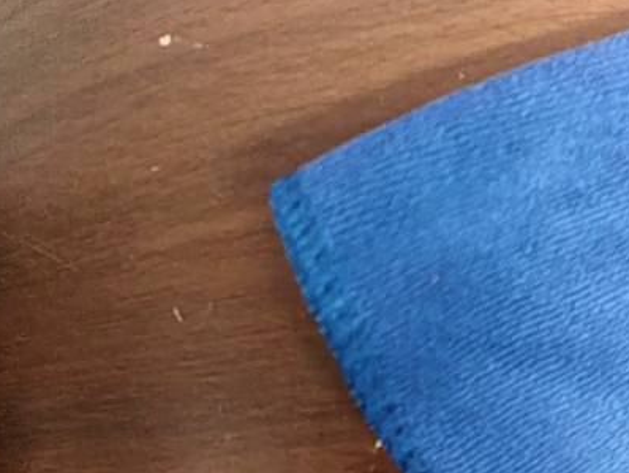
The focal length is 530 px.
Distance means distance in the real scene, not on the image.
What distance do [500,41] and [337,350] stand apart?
0.064 meters

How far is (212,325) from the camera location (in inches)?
3.88

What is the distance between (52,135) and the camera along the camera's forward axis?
109mm

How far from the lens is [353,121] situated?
0.095m

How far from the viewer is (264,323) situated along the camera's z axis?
0.316ft

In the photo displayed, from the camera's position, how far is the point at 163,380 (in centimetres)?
10.0

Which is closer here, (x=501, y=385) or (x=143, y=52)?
(x=501, y=385)

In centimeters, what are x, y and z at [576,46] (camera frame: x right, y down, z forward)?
(4.8, -3.7, 8.8)

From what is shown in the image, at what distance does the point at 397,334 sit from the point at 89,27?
0.095 metres

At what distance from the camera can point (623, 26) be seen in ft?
0.282

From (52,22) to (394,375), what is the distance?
0.111 m

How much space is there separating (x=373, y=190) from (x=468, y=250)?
1.9cm

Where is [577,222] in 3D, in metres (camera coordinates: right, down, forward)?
(0.045, -0.003, 0.083)

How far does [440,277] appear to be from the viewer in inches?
3.46

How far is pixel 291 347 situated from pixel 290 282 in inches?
0.46

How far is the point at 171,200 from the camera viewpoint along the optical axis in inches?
4.01

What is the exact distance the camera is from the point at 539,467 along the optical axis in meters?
0.080

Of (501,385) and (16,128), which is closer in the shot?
(501,385)

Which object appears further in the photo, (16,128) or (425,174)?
(16,128)

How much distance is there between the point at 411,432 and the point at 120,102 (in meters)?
0.087

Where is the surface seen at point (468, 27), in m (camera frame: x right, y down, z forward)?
(0.028, -0.040, 0.092)
